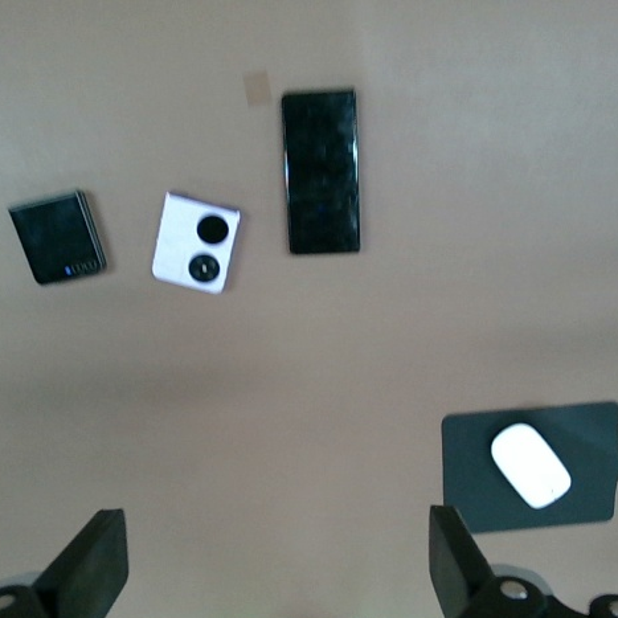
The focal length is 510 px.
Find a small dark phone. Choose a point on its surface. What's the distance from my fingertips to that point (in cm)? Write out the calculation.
Where the fingertips would meet: pixel (280, 517), depth ≈ 16.4 cm
Small dark phone: pixel (318, 119), depth ≈ 49.1 cm
Ahead = object depth - fingertip depth = 49.1 - 16.4 = 32.7 cm
Right of the fingertips ≈ 1.6 cm
Down from the fingertips ≈ -25.8 cm
Distance = √(ahead² + right² + down²) = √(32.7² + 1.6² + (-25.8)²) = 41.7 cm
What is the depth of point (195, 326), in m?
0.547
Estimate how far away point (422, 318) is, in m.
0.550
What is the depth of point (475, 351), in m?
0.560
